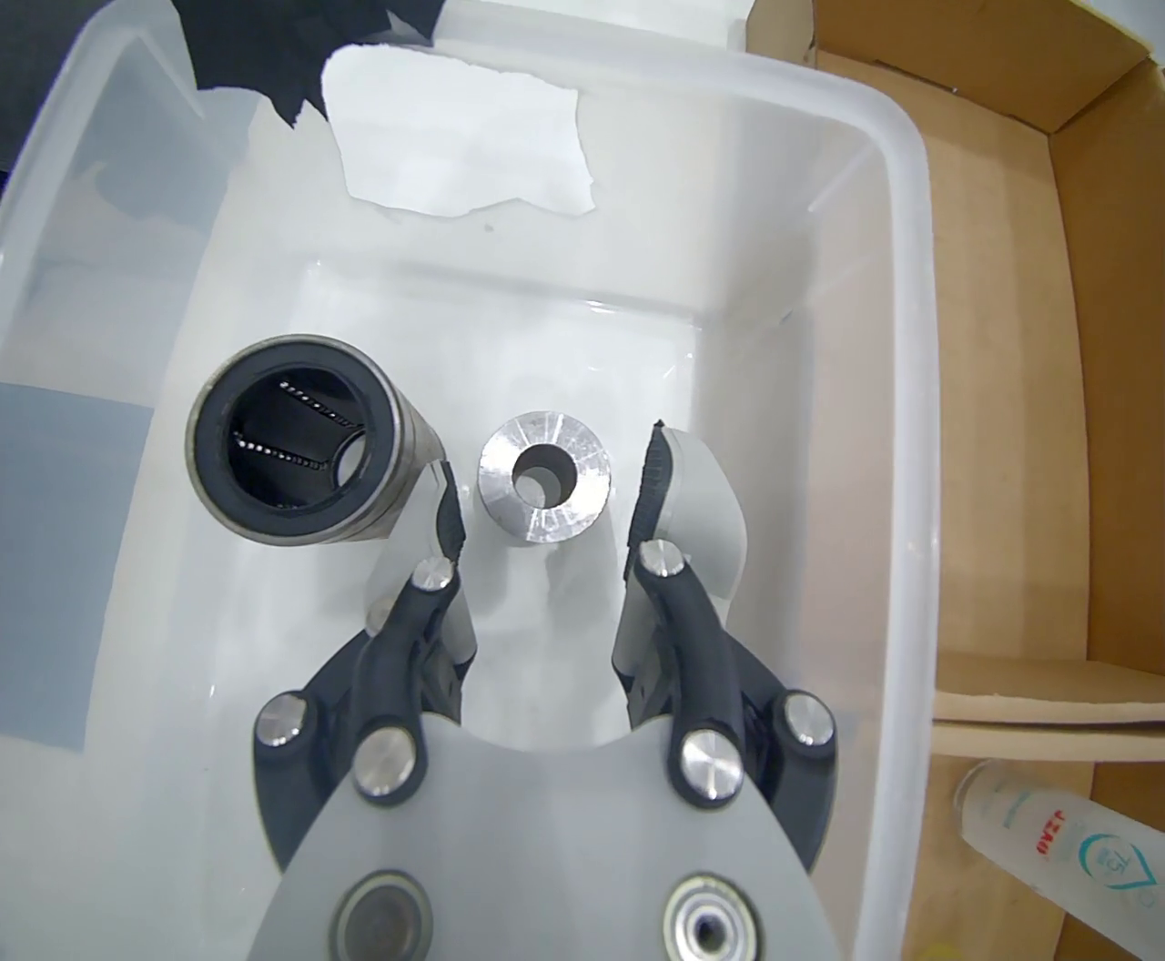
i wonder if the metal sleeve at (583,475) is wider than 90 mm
No.
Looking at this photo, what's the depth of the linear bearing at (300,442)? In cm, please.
The camera sees the linear bearing at (300,442) at a depth of 13.7 cm.
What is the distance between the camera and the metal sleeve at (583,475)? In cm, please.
The metal sleeve at (583,475) is at a depth of 12.6 cm.
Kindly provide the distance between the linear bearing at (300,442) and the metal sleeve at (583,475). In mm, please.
The direct distance between the linear bearing at (300,442) and the metal sleeve at (583,475) works out to 91 mm.
